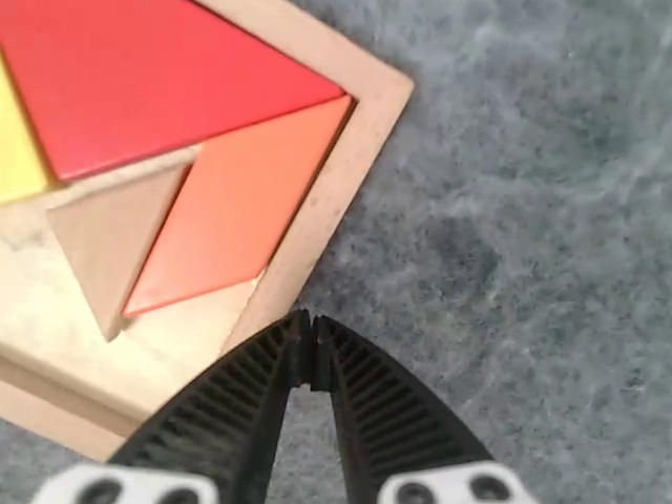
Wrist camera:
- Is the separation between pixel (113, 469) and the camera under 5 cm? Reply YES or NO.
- NO
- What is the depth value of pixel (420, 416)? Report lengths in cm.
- 9.1 cm
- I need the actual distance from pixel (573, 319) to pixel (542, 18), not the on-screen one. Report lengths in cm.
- 7.9 cm
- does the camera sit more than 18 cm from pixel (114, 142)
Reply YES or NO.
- NO
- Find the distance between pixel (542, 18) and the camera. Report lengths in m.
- 0.117 m
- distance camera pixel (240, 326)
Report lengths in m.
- 0.119 m
